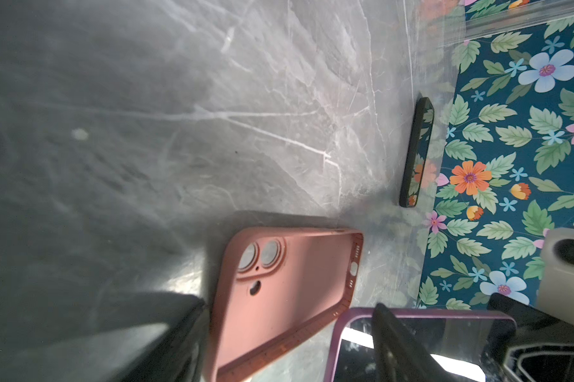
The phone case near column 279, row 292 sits 13.2 cm from the camera.
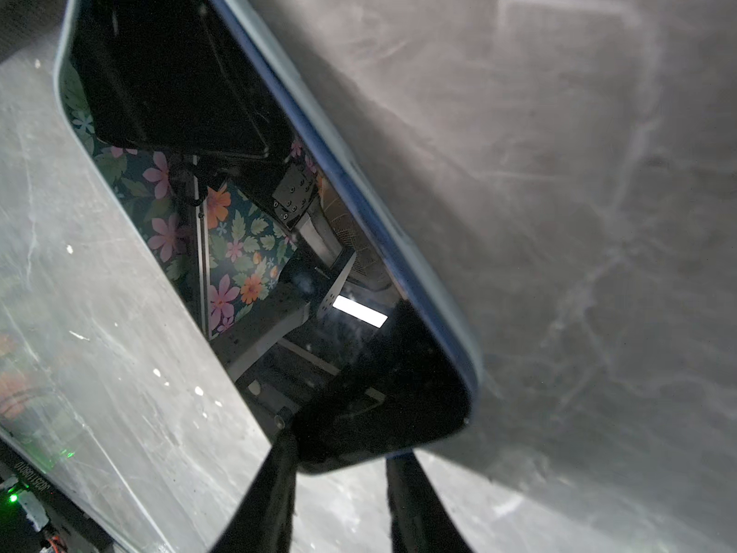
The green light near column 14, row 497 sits 26.8 cm from the camera.
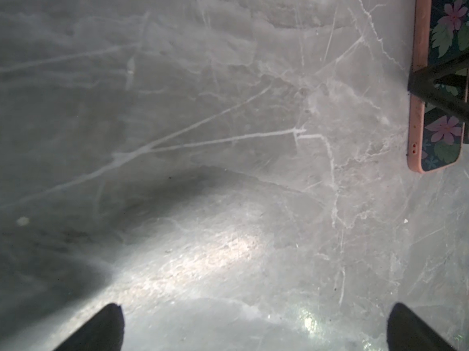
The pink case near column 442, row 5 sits 20.1 cm from the camera.
